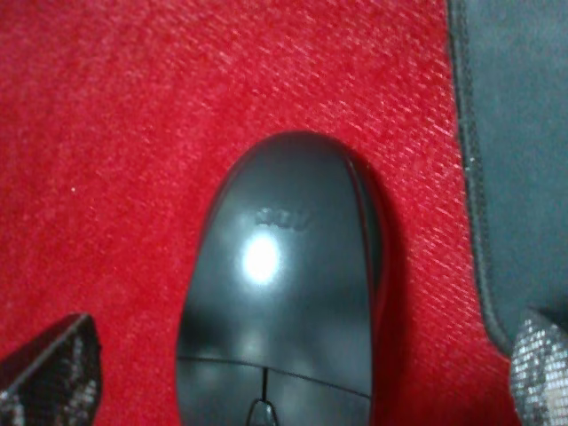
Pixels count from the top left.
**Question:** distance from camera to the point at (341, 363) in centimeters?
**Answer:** 14 cm

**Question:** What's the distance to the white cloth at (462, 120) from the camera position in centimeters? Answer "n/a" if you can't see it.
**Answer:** n/a

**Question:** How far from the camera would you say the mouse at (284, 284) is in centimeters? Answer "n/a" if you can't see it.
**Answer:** 14 cm

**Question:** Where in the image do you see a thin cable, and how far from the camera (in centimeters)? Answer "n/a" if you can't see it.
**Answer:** n/a

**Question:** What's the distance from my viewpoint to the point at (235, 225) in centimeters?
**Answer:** 14 cm

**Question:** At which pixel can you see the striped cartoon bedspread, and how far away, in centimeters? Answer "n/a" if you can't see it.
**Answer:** n/a

